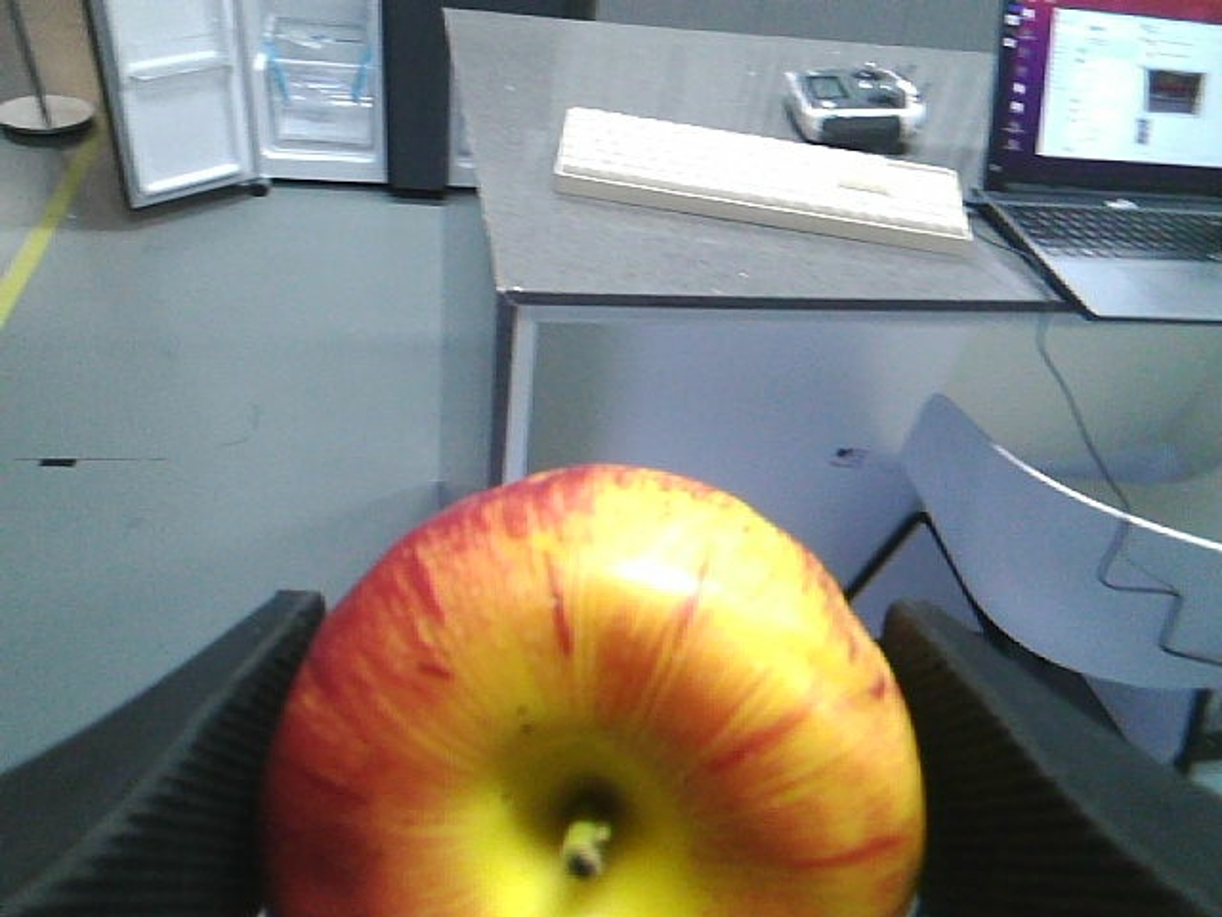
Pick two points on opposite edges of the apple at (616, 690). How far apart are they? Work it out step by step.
Actual size ≈ 6.3 cm
Endpoints: (293, 690), (898, 690)
Size in the image = 898 - 293 = 605 px
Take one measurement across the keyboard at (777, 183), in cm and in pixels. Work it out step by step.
Actual size ≈ 42.8 cm
Endpoints: (559, 148), (964, 214)
Size in the image = sqrt((964 - 559)^2 + (214 - 148)^2) = 410 px
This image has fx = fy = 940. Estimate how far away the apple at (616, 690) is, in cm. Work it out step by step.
Depth = focal length * actual size / size in the image = 940 * 6.3 / 605 = 9.8 cm
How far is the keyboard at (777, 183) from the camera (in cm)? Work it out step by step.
Depth = focal length * actual size / size in the image = 940 * 42.8 / 410 = 98.1 cm
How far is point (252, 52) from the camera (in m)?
2.671
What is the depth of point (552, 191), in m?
0.974
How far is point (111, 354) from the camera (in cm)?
219.6
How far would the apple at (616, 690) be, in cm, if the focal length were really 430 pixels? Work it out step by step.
Depth = focal length * actual size / size in the image = 430 * 6.3 / 605 = 4.5 cm
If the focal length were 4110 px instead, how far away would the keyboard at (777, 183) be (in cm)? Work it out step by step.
Depth = focal length * actual size / size in the image = 4110 * 42.8 / 410 = 429.0 cm
